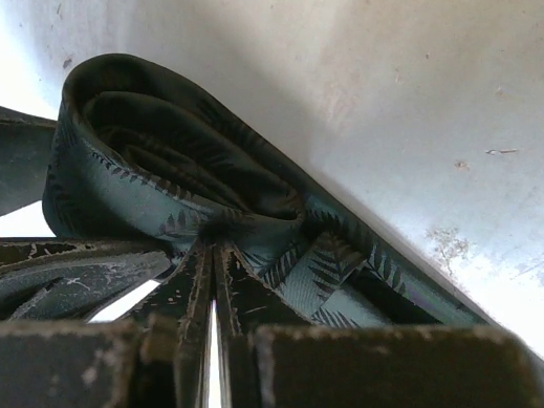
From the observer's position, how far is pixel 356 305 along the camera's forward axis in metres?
0.14

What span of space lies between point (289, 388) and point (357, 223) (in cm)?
10.6

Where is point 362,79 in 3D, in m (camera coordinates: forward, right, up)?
(0.117, 0.022, 0.032)

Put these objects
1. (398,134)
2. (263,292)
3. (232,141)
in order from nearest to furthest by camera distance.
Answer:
(263,292), (398,134), (232,141)

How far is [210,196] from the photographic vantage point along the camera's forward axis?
132 mm

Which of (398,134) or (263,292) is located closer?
(263,292)

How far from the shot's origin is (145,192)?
4.76 inches

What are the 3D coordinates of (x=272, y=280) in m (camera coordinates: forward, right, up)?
(0.148, -0.001, -0.025)

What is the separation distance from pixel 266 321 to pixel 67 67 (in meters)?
0.15

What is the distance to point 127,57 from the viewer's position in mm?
136

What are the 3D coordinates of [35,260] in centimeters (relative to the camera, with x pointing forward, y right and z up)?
(11.0, -6.1, -1.5)

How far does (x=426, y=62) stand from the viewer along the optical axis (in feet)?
0.35

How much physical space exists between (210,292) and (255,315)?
17 millimetres

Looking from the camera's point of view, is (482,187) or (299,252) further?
(299,252)

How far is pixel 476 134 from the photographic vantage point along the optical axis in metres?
0.11

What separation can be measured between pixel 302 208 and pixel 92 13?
0.10m

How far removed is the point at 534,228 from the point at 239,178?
76 mm

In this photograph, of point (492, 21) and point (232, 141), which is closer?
point (492, 21)

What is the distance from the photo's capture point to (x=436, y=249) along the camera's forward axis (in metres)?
0.13

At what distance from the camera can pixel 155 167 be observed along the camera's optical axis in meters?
0.13

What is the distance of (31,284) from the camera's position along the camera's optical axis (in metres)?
0.11

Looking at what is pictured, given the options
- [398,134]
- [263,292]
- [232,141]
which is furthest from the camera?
[232,141]

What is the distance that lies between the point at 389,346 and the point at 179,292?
66 millimetres
